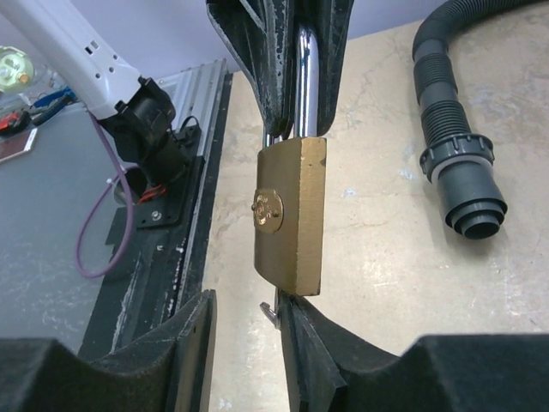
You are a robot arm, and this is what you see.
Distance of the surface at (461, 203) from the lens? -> Maybe 13.6 in.
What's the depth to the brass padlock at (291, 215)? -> I'd estimate 4.9 in.
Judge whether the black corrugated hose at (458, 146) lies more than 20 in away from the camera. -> No.
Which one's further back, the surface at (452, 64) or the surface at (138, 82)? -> It's the surface at (452, 64).
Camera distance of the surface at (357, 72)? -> Around 23.5 in.
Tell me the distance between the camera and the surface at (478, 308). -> Maybe 13.3 in.
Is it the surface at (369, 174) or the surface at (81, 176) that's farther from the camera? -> The surface at (81, 176) is the farther one.
